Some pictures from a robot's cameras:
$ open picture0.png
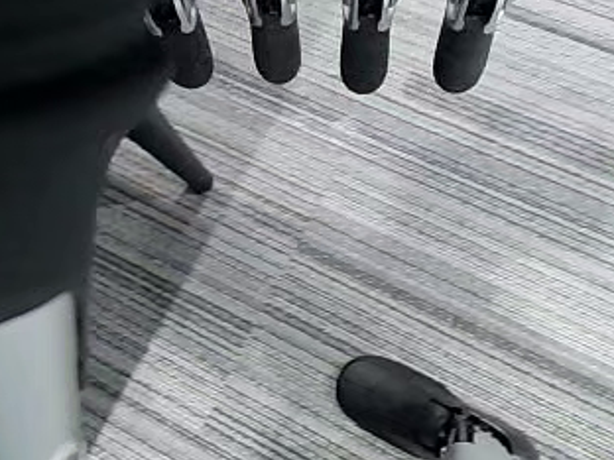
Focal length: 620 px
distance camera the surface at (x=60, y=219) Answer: 77mm
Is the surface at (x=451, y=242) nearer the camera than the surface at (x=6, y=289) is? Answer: no
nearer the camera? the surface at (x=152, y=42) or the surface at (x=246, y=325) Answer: the surface at (x=152, y=42)
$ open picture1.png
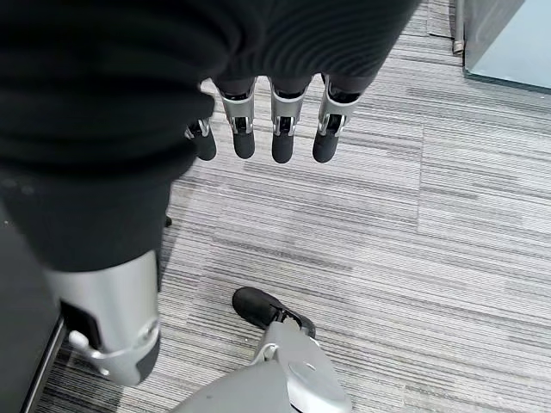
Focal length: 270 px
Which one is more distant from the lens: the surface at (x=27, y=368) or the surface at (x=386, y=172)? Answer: the surface at (x=386, y=172)
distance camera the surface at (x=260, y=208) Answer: 659mm
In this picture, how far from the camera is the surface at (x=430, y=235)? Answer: 613mm
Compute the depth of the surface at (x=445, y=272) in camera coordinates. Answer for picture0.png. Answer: 590mm
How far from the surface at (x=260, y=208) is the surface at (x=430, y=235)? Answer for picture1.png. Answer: 390mm
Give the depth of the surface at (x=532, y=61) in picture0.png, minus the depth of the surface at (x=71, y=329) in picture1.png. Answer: 549mm
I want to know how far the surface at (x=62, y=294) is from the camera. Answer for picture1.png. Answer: 77mm
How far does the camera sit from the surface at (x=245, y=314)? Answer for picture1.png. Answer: 571mm
